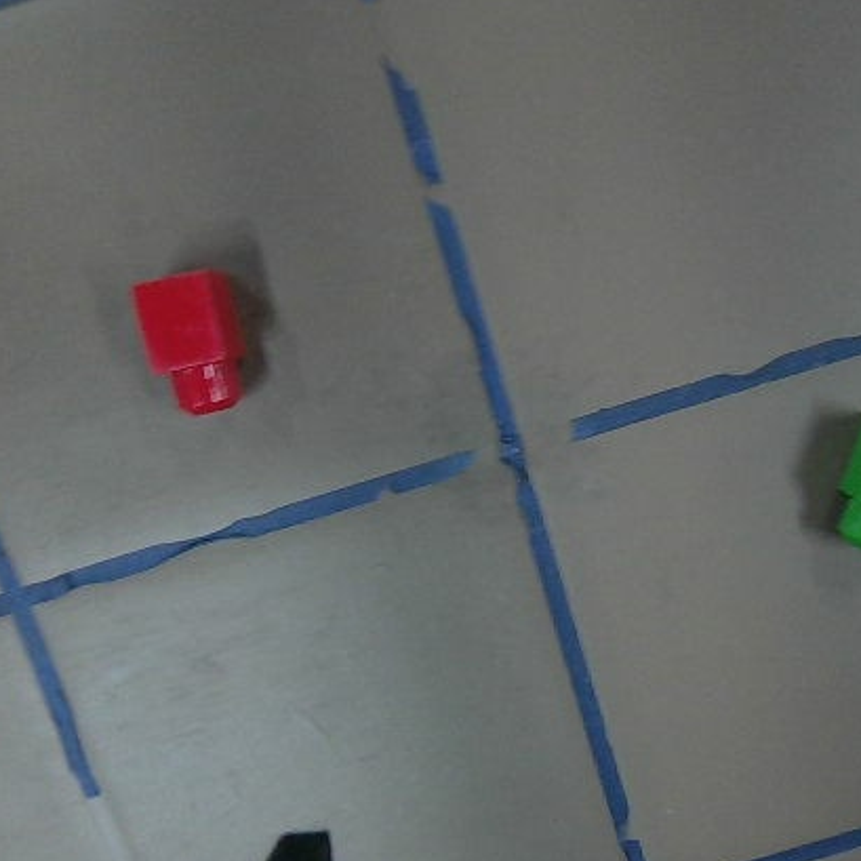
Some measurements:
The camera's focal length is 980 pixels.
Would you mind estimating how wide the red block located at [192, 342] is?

~4.0 cm

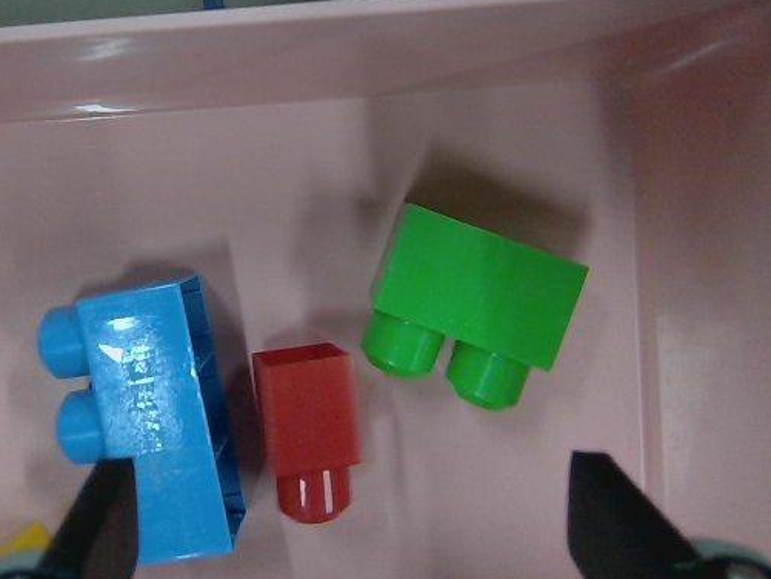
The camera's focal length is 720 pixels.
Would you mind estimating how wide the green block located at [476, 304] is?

~6.4 cm

